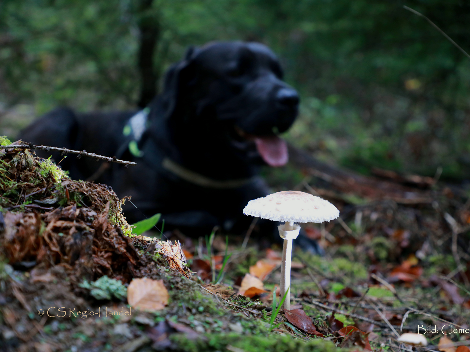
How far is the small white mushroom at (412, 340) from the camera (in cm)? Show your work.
Edges: (397, 338), (427, 342)
Physical size ≈ 2.7 cm
Apparent size = √((427 − 397)² + (342 − 338)²) = 30 px
Focal length ≈ 660 px
Distance from the camera = focal length × physical size / apparent size = 660 × 2.7 / 30 = 59.4 cm
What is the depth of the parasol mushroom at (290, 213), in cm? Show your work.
Edges: (336, 207), (283, 306)
Physical size ≈ 10.2 cm
Apparent size = √((336 − 283)² + (306 − 207)²) = 112 px
Distance from the camera = focal length × physical size / apparent size = 660 × 10.2 / 112 = 60.1 cm
